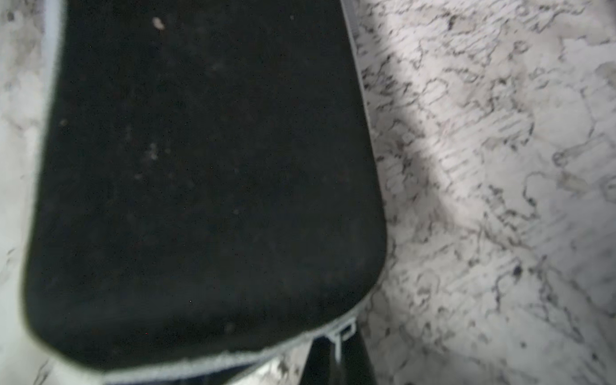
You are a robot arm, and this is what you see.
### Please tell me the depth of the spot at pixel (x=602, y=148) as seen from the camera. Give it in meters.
0.095 m.

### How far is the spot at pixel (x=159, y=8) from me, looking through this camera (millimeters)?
88 mm.

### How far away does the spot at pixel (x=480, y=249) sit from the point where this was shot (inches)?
3.9 in.

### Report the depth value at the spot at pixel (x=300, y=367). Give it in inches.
4.2 in.

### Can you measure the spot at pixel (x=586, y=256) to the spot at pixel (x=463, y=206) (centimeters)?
4.0 cm.

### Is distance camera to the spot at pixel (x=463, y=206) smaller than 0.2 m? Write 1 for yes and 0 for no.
1

